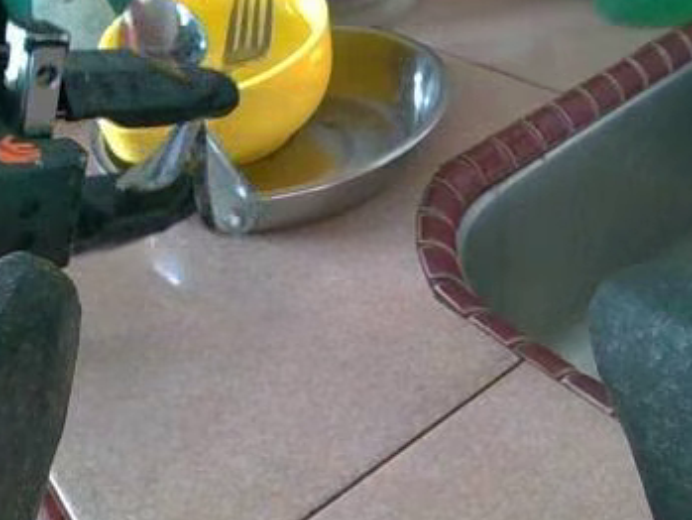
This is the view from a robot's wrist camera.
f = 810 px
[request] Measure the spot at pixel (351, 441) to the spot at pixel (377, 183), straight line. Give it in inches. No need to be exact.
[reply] approx. 5 in
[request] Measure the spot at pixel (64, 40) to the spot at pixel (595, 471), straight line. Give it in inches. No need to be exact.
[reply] approx. 7 in
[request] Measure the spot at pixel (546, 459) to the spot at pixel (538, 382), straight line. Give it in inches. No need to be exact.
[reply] approx. 1 in
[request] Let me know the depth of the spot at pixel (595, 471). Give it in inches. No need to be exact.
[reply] approx. 9 in
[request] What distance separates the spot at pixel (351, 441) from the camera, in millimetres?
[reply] approx. 242 mm
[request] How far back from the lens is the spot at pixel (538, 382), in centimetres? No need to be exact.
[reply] approx. 25 cm
